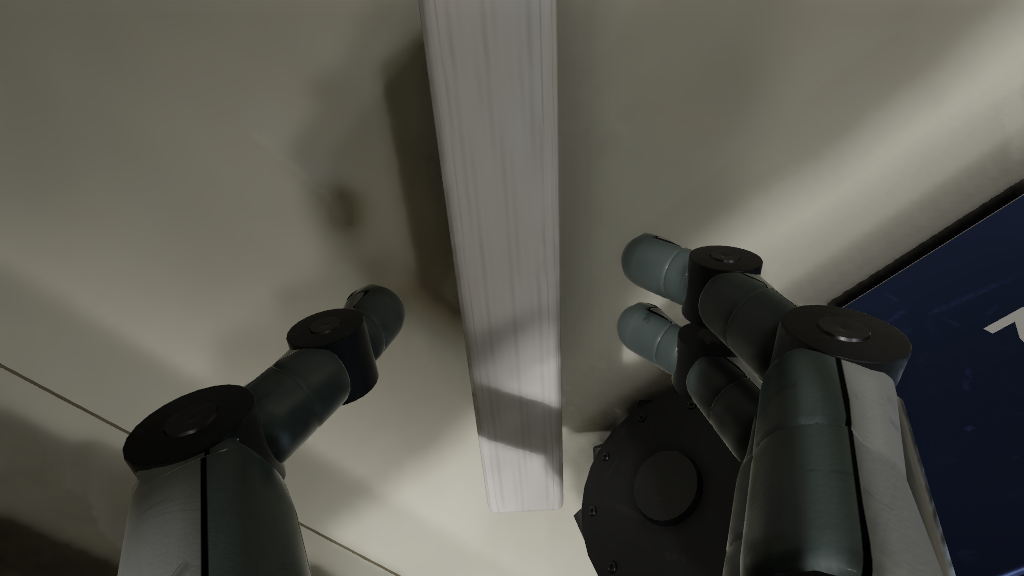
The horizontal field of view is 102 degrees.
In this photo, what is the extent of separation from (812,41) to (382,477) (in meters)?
0.346

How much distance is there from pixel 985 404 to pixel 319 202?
273mm

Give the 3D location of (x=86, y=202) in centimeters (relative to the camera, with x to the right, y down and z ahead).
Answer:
(-21.0, -4.2, 20.5)

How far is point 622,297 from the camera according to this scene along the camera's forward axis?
0.760 ft

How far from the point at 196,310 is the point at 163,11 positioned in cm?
14.5

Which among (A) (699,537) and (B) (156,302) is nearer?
(A) (699,537)

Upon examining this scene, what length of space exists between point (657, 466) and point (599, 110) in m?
0.181

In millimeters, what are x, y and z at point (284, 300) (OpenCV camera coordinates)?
(-126, 7, 230)

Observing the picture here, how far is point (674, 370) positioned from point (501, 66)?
0.090 meters

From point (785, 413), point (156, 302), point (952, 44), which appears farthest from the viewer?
point (156, 302)

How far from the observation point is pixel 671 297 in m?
0.109

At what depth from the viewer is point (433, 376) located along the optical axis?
25.5 cm

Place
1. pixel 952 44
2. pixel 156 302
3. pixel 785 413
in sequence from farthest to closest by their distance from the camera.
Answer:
pixel 156 302 → pixel 952 44 → pixel 785 413

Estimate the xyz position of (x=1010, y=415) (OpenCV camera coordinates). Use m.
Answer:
(0.158, 0.040, 0.131)

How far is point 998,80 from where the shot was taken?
184 millimetres

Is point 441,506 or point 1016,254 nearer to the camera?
point 1016,254

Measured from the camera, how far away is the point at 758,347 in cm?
7.8

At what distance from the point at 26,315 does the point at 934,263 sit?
45.8cm

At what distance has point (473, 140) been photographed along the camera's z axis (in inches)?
4.05

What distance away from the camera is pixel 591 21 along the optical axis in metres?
0.173

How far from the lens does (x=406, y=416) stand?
0.885 ft

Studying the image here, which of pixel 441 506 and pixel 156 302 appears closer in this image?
pixel 156 302

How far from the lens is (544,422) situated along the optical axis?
145 millimetres
